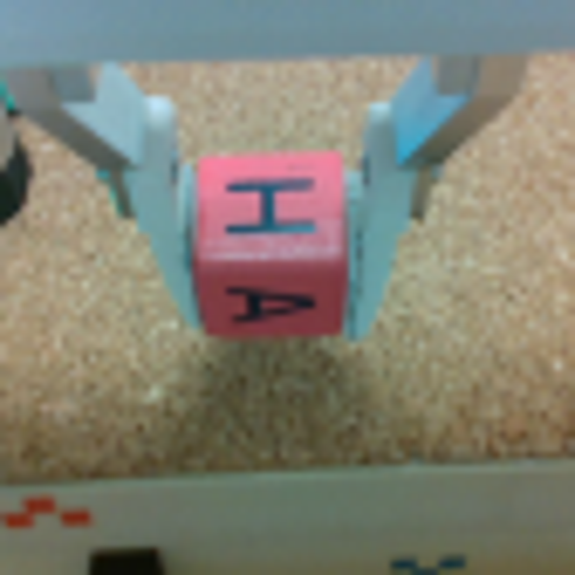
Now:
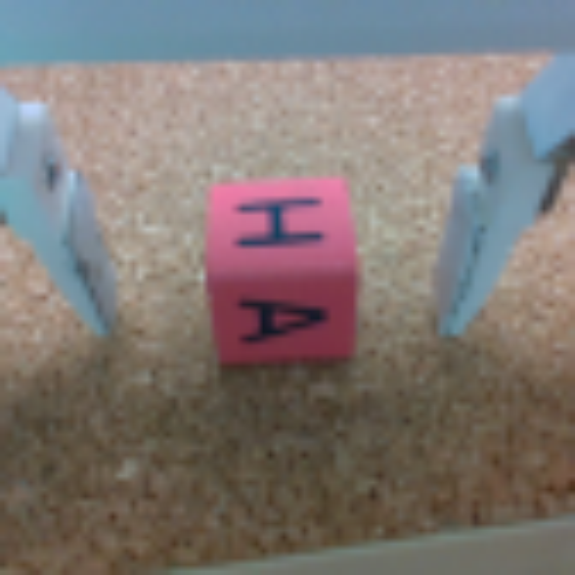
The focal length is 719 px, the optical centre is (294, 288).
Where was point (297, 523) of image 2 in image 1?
[289, 446]
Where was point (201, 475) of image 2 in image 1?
[213, 403]
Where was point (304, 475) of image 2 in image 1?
[298, 410]
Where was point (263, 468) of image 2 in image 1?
[264, 403]
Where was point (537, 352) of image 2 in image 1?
[508, 328]
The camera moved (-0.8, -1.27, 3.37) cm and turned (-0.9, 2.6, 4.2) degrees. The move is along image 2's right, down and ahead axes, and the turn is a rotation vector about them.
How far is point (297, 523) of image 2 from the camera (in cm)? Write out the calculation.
In image 1: (289, 446)
Lens distortion: small
With the camera's turn undone = (289, 446) rotated by (0.9, -2.6, -4.2) degrees = (268, 435)
Parallax in y = 435 − 523 = -88 px
Pixels from centre = 435 − 288 = 147 px
Depth = (focal length × move down − pixels from centre × move ahead) / parallax = (719 × (-1.27) − 147 × 3.37) / (-88) = (-913.13 − 495.39) / (-88) = -1408.52 / (-88) = 16.0 cm
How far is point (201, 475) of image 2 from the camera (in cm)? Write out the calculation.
In image 1: (213, 403)
Lens distortion: small
With the camera's turn undone = (213, 403) rotated by (0.9, -2.6, -4.2) degrees = (188, 399)
Parallax in y = 399 − 475 = -76 px
Pixels from centre = 399 − 288 = 111 px
Depth = (focal length × move down − pixels from centre × move ahead) / parallax = (719 × (-1.27) − 111 × 3.37) / (-76) = (-913.13 − 374.07) / (-76) = -1287.2 / (-76) = 16.9 cm
